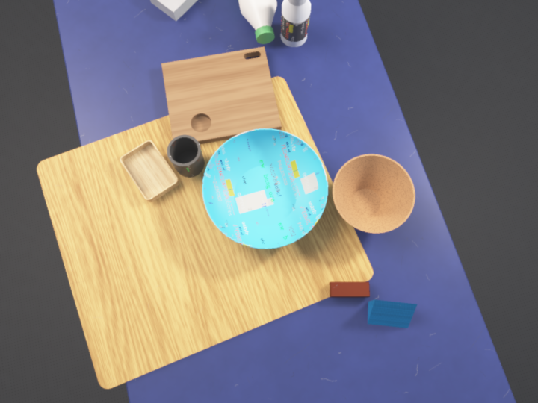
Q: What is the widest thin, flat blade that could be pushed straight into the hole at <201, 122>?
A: About 3.2 cm
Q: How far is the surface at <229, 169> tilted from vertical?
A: About 58°
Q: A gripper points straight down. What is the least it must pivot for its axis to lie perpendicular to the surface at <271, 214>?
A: About 0°
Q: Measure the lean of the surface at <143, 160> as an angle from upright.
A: About 90°
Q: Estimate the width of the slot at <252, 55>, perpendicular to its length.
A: About 1.2 cm
